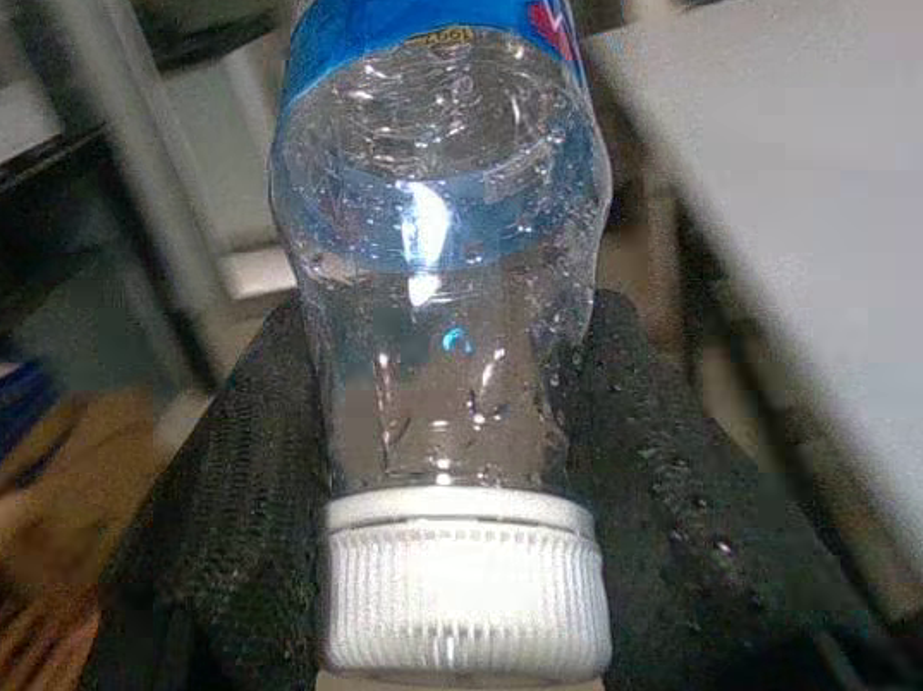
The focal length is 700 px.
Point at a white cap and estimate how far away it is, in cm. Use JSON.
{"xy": [470, 585], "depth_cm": 5.9}
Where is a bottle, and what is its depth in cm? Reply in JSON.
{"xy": [439, 169], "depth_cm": 7.8}
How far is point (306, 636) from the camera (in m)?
0.06
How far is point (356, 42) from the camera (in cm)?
8.5
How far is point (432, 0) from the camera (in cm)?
8.5
